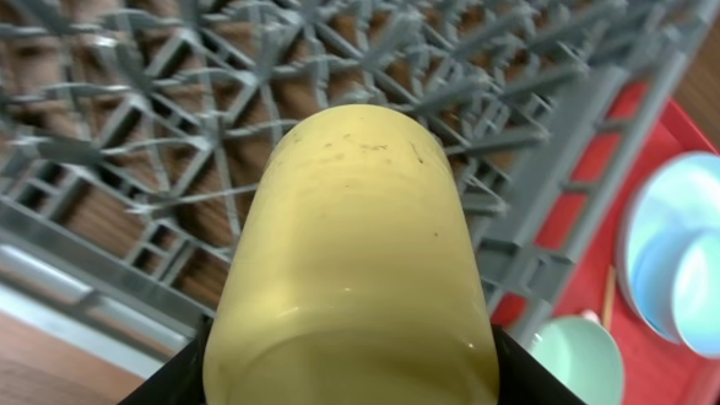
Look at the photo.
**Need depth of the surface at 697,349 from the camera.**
368 mm

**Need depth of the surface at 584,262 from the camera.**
371 mm

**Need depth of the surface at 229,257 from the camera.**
262 mm

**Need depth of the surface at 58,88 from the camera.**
230 mm

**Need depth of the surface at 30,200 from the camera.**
227 mm

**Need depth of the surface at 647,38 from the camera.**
293 mm

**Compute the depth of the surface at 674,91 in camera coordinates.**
401 mm

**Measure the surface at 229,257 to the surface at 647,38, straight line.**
337 mm

